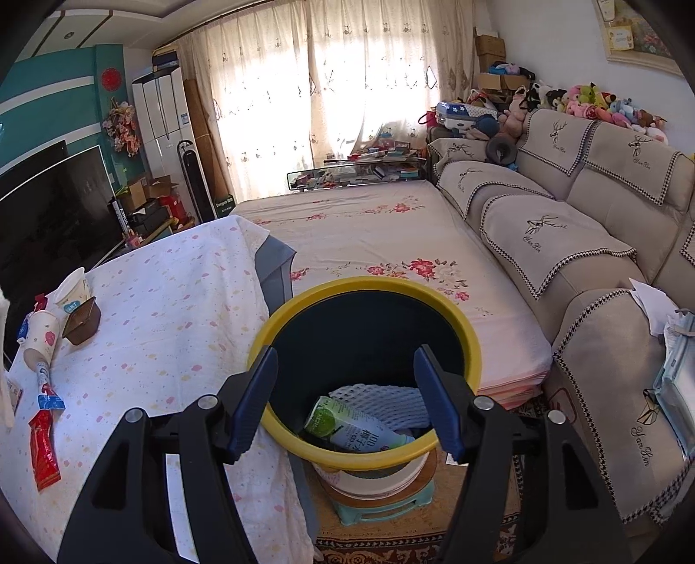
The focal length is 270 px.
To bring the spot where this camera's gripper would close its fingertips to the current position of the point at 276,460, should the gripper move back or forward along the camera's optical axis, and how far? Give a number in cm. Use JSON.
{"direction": "forward", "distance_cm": 5.7}

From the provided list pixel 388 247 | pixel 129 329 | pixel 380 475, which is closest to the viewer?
pixel 129 329

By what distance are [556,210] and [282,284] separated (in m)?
1.09

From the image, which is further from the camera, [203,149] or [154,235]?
[203,149]

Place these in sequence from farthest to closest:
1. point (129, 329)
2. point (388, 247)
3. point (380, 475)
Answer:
point (388, 247) > point (380, 475) > point (129, 329)

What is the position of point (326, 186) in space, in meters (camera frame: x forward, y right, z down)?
(2.323, -0.169, -0.889)

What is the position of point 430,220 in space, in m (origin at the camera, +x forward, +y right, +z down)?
(1.512, 0.510, -0.378)

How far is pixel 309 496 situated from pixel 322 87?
9.153 feet

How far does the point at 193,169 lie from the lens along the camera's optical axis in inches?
75.77

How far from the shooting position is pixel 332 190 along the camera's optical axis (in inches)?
86.74

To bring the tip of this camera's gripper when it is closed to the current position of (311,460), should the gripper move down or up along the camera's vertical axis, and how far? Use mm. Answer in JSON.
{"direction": "down", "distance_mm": 97}

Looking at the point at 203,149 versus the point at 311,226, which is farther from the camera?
the point at 203,149

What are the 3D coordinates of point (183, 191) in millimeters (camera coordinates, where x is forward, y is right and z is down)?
(2029, -1491, -851)

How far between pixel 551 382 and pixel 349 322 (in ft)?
2.58

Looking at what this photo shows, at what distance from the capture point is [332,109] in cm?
218.8

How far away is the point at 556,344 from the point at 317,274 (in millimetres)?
1002

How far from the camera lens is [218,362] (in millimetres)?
212

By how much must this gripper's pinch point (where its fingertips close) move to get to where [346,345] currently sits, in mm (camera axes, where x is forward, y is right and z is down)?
(236, 1, 49)

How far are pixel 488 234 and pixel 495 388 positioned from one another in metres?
0.72

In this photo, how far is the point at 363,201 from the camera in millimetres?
1878

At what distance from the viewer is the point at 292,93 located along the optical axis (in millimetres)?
2073

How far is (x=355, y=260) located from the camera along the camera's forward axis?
1.26 meters

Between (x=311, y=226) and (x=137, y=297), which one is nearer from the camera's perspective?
(x=137, y=297)

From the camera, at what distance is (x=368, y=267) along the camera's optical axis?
1.20m

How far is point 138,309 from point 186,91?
9.055ft

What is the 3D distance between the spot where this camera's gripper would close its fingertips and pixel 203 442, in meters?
0.08

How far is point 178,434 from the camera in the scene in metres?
0.06
